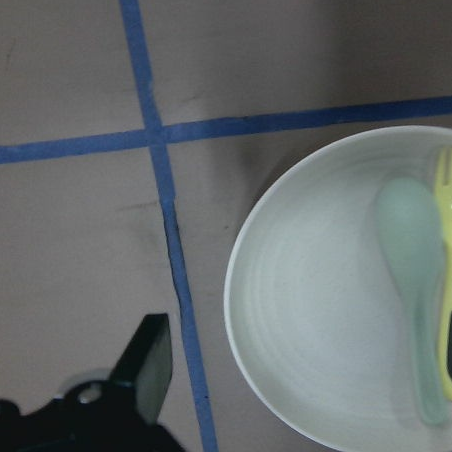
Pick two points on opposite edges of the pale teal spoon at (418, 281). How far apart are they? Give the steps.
Real span ≈ 15.0 cm
Endpoints: (400, 178), (444, 420)
Apparent span = √((444 - 400)² + (420 - 178)²) = 246 px
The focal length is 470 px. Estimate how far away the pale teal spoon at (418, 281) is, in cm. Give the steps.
Distance from the camera = focal length · real span / apparent span = 470 · 15.0 / 246 = 28.7 cm
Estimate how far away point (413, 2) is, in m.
0.241
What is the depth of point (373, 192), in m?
0.267
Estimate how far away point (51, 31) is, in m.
0.240
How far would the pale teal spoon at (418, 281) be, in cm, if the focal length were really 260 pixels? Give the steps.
Distance from the camera = focal length · real span / apparent span = 260 · 15.0 / 246 = 15.9 cm
